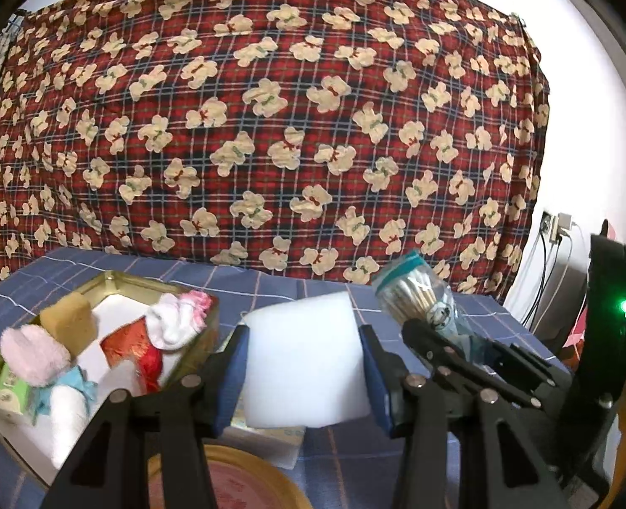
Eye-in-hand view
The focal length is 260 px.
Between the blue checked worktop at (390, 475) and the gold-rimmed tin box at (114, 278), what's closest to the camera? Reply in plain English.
That would be the blue checked worktop.
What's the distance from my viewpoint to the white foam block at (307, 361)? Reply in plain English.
It's about 3.9 inches away.
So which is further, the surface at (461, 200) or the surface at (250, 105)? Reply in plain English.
The surface at (461, 200) is deeper.
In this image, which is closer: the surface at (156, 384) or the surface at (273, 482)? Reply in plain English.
It's the surface at (273, 482).
